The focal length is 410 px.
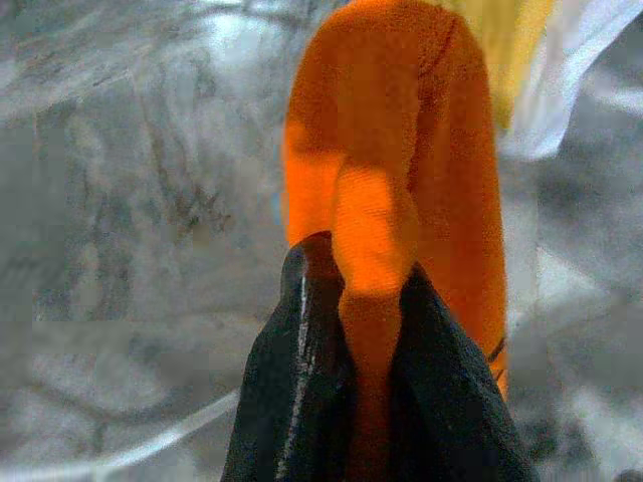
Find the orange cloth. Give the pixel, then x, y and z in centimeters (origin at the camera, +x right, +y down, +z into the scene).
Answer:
[392,191], at (1.1, -0.8, 6.5)

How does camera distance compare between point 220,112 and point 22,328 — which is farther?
point 220,112

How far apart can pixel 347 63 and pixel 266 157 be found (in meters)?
0.913

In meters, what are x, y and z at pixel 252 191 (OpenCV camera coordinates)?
(-0.163, -0.112, 0.929)

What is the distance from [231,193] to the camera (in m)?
0.932

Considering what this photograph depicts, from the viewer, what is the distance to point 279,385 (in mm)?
56

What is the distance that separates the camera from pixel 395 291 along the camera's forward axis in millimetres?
61

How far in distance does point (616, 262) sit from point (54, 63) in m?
1.595

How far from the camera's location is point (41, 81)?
1222 millimetres

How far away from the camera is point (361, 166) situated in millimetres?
69

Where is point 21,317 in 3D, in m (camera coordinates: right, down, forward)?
(-0.625, 0.160, 0.836)

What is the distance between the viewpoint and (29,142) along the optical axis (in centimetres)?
109.2

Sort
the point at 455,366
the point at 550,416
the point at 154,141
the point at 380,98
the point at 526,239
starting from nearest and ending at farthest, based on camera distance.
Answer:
1. the point at 455,366
2. the point at 380,98
3. the point at 550,416
4. the point at 526,239
5. the point at 154,141

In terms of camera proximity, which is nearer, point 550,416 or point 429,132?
point 429,132

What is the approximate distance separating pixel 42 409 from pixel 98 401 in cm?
10.6

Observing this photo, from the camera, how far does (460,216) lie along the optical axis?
0.107 meters

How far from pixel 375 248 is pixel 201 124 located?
1087 mm

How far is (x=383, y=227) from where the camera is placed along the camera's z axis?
63 mm
